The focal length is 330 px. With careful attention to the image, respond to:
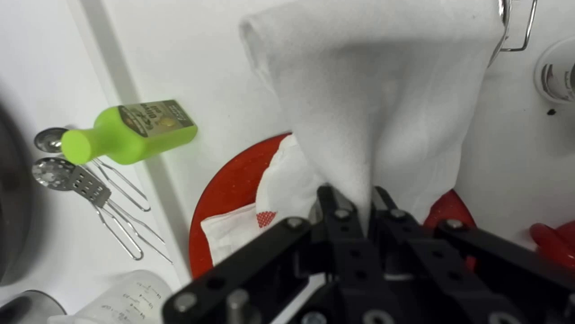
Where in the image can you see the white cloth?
(382, 96)

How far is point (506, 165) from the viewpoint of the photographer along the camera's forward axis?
251 millimetres

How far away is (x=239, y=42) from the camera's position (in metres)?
0.275

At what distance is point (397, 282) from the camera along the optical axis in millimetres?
97

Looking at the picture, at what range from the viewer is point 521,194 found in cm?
25.4

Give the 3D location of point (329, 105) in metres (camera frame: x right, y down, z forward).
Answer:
(0.019, -0.026, 0.153)

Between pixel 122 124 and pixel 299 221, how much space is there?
0.527ft

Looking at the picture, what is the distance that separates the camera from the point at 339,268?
0.305 feet

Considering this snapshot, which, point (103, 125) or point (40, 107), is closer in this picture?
point (103, 125)

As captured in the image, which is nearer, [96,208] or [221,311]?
[221,311]

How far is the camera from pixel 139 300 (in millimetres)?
327

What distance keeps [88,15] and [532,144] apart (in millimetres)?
372

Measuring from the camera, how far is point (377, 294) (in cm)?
8.0

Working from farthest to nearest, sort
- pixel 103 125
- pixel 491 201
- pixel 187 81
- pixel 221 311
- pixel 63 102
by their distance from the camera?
pixel 63 102 > pixel 187 81 > pixel 491 201 > pixel 103 125 > pixel 221 311

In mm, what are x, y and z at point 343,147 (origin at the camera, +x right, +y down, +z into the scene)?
(26, -7, 153)

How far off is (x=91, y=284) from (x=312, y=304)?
1.329 ft

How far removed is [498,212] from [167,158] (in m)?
0.295

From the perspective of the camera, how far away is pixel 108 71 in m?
0.291
